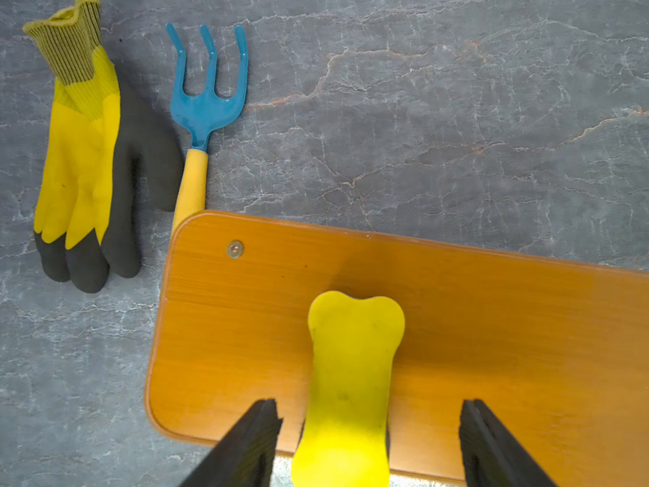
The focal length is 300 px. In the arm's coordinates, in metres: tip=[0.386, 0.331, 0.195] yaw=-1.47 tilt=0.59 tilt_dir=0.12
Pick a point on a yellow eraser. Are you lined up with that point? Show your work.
Yellow eraser: at (341, 465)
Where the gripper would land: (368, 397)
Gap right in the picture ≈ -0.010 m
Gap up in the picture ≈ -0.023 m
Picture right, in the arm's axes = (cos(yaw), sin(yaw)) = (cos(-1.47), sin(-1.47)) = (0.101, -0.995)
Picture up, in the arm's axes = (-sin(yaw), cos(yaw)) = (0.995, 0.101)
Move = gap right * picture right + gap up * picture up = -0.010 * (0.101, -0.995) + (-0.023) * (0.995, 0.101) = (-0.024, 0.008) m
New position = tip + move = (0.386, 0.331) + (-0.024, 0.008) = (0.362, 0.339) m
Distance to move = sqrt((-0.024)^2 + 0.008^2) = 0.025 m
Lined up (within 0.02 m)? 0.025 >= 0.02, so no
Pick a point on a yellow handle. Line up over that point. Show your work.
Yellow handle: at (192, 190)
Where the gripper would land: (368, 397)
Gap right in the picture ≈ -0.163 m
Gap up in the picture ≈ 0.120 m
Picture right, in the arm's axes = (cos(yaw), sin(yaw)) = (cos(-1.47), sin(-1.47)) = (0.101, -0.995)
Picture up, in the arm's axes = (-sin(yaw), cos(yaw)) = (0.995, 0.101)
Move = gap right * picture right + gap up * picture up = -0.163 * (0.101, -0.995) + 0.120 * (0.995, 0.101) = (0.103, 0.174) m
New position = tip + move = (0.386, 0.331) + (0.103, 0.174) = (0.489, 0.505) m
Distance to move = sqrt(0.103^2 + 0.174^2) = 0.202 m
Lined up to begin with (within 0.02 m)? 0.202 >= 0.02, so no
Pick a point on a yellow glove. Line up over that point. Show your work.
Yellow glove: at (109, 132)
Where the gripper would land: (368, 397)
Gap right in the picture ≈ -0.230 m
Gap up in the picture ≈ 0.163 m
Picture right, in the arm's axes = (cos(yaw), sin(yaw)) = (cos(-1.47), sin(-1.47)) = (0.101, -0.995)
Picture up, in the arm's axes = (-sin(yaw), cos(yaw)) = (0.995, 0.101)
Move = gap right * picture right + gap up * picture up = -0.230 * (0.101, -0.995) + 0.163 * (0.995, 0.101) = (0.139, 0.245) m
New position = tip + move = (0.386, 0.331) + (0.139, 0.245) = (0.525, 0.576) m
Distance to move = sqrt(0.139^2 + 0.245^2) = 0.282 m
Lined up to begin with (within 0.02 m)? 0.282 >= 0.02, so no
